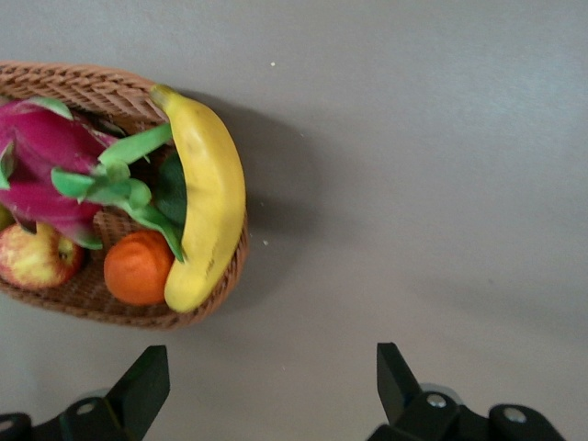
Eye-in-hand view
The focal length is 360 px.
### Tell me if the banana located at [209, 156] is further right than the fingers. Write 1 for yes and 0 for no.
0

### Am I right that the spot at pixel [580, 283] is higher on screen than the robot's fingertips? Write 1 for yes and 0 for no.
1

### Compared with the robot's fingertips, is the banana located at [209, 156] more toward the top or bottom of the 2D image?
Top

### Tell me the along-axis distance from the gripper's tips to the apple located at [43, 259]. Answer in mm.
181 millimeters

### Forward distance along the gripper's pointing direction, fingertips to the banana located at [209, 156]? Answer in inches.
3.6 inches

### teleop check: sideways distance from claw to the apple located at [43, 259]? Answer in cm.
Left: 23.2 centimeters

